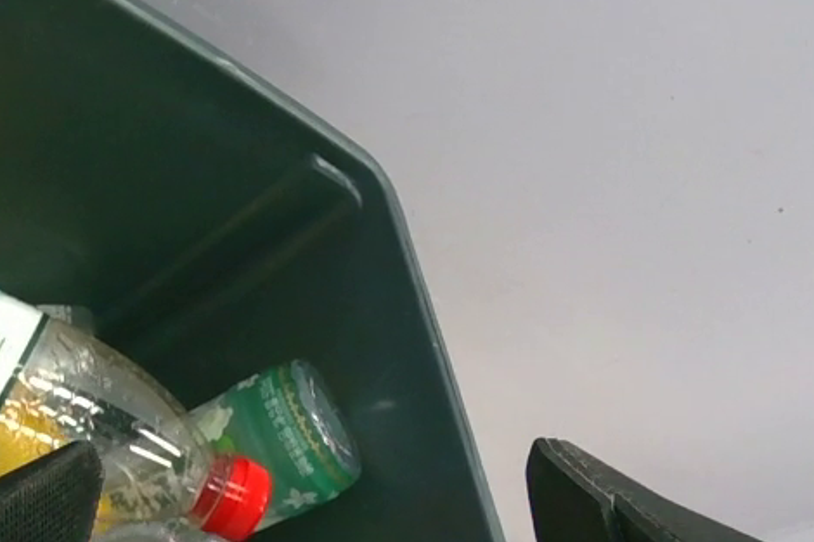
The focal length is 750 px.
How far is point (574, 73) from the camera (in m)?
0.42
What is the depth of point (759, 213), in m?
0.51
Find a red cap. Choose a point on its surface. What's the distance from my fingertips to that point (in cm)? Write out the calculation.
Where the fingertips would meet: at (310, 454), depth ≈ 14.9 cm
Red cap: at (231, 506), depth ≈ 27.6 cm
Ahead = object depth − fingertip depth = 27.6 − 14.9 = 12.7 cm
Right of the fingertips ≈ -3.6 cm
Down from the fingertips ≈ 3.5 cm
Distance = √(ahead² + right² + down²) = √(12.7² + (-3.6)² + 3.5²) = 13.7 cm
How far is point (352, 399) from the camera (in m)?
0.37
